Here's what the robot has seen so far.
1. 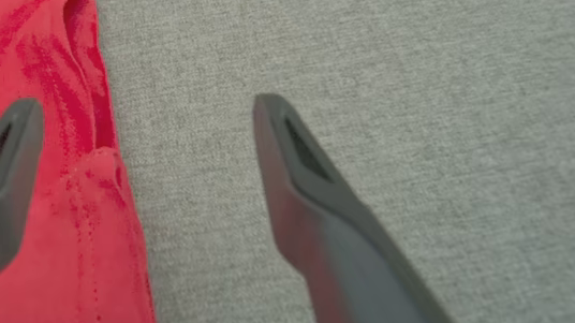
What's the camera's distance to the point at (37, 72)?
0.175 m
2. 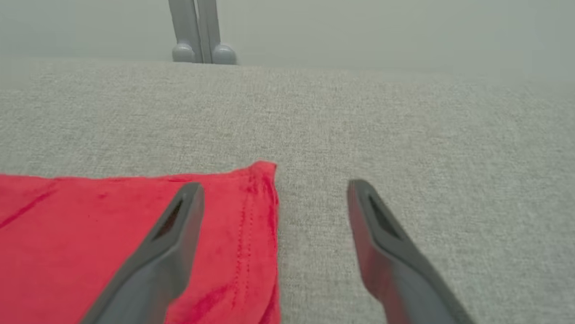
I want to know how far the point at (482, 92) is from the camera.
0.302 m
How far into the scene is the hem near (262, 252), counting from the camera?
0.162 m
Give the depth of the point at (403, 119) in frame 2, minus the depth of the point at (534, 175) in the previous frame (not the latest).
0.080 m
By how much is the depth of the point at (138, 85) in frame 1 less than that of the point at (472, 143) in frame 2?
0.061 m
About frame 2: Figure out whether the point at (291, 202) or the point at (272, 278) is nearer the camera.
the point at (272, 278)
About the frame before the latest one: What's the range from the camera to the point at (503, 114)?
0.189 m
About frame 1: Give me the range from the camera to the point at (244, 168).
0.170 m
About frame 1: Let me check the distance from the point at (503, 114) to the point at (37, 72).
0.154 m
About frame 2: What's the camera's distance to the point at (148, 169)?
0.202 m
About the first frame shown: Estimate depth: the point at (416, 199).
0.170 m
